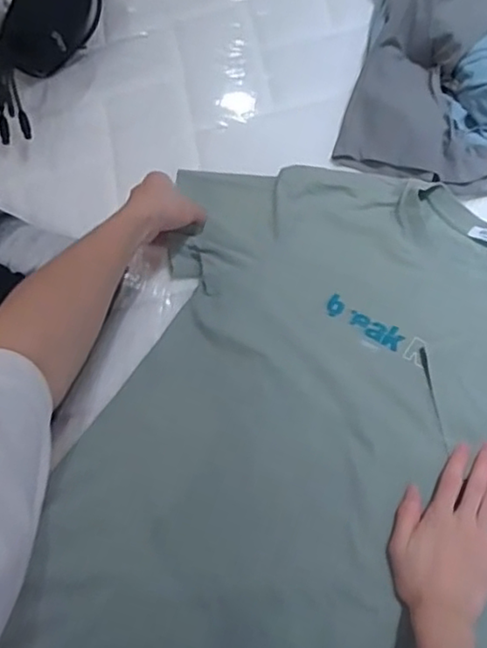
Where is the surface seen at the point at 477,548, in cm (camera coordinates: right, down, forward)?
(20.7, 19.9, 50.4)

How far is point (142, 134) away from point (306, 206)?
236 millimetres

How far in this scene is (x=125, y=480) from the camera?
1.950ft

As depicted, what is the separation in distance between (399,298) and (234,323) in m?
0.18

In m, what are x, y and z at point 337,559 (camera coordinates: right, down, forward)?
(0.086, 0.214, 0.530)

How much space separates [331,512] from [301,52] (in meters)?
0.60

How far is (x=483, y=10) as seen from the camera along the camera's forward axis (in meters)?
0.68

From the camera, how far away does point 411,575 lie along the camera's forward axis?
1.633 ft

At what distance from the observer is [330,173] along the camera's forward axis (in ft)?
2.31

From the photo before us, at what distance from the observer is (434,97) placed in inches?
27.79

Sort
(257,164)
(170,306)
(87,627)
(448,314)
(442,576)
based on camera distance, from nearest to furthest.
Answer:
1. (442,576)
2. (87,627)
3. (448,314)
4. (170,306)
5. (257,164)

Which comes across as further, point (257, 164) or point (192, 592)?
point (257, 164)

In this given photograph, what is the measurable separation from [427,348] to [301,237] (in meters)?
0.19

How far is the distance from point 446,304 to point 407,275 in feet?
0.17

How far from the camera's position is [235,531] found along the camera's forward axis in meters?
0.57

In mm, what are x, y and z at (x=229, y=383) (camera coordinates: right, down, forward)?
(-12, 61, 614)

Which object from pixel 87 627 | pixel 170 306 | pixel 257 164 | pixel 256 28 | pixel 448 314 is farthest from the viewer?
pixel 256 28

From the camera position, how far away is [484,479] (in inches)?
20.92

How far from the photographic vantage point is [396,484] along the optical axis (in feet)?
1.79

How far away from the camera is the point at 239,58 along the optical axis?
0.82 m

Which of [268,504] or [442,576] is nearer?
[442,576]

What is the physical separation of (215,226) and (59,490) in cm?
32.3
